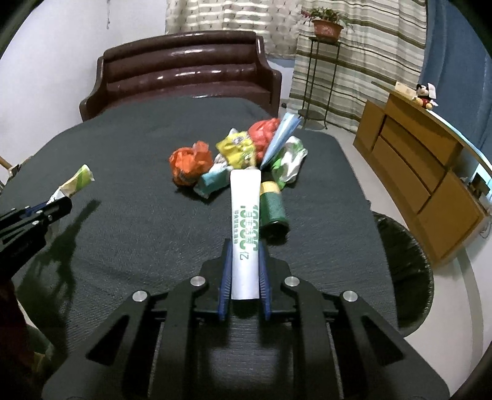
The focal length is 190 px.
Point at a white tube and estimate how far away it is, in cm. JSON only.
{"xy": [245, 181], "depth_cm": 12.6}
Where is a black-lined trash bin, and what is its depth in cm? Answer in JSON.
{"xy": [397, 235], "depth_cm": 29.7}
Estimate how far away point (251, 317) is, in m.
0.108
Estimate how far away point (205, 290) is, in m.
0.073
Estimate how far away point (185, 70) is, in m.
1.535
